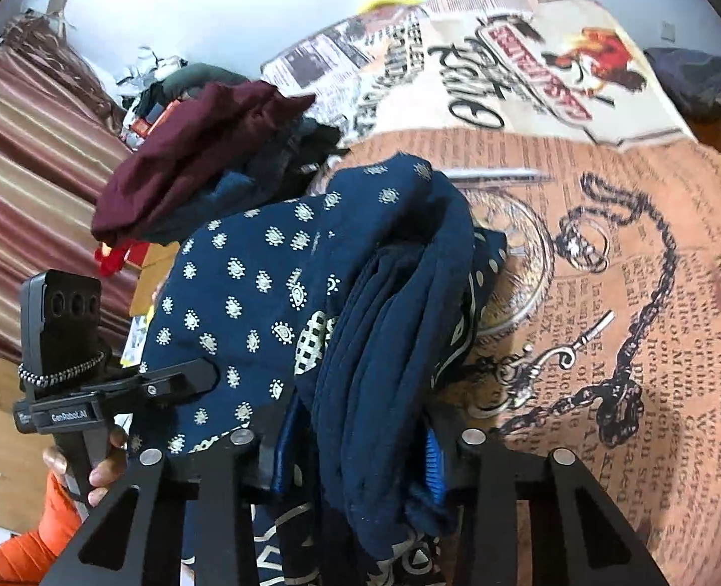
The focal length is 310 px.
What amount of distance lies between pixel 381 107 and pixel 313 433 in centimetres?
34.2

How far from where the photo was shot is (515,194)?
214 mm

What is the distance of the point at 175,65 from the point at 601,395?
1.931 meters

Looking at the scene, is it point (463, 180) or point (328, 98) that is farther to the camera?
point (328, 98)

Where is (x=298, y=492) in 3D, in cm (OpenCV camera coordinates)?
(-1.9, 6.1, 7.9)

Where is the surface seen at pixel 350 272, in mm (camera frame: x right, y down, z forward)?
(-3, -7, 106)

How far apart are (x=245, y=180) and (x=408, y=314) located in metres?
0.247

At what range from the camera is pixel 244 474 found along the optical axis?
0.064 meters

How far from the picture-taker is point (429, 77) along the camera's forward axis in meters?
0.328

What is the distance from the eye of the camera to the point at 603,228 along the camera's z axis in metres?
0.162

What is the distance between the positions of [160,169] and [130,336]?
0.908 metres

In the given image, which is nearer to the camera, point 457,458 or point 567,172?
point 457,458

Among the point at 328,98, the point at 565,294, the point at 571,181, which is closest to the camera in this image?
the point at 565,294

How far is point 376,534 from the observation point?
69 mm

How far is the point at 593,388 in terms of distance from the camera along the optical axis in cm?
10.4

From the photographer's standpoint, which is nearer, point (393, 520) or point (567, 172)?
point (393, 520)

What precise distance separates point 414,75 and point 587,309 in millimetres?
385

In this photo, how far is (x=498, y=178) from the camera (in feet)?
0.740

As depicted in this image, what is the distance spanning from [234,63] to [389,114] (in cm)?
152.9

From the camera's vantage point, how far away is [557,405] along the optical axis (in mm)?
112

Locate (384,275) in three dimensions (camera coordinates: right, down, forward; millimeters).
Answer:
(8, -6, 101)

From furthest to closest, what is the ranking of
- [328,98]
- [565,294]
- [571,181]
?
[328,98] → [571,181] → [565,294]

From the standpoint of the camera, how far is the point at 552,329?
0.142m
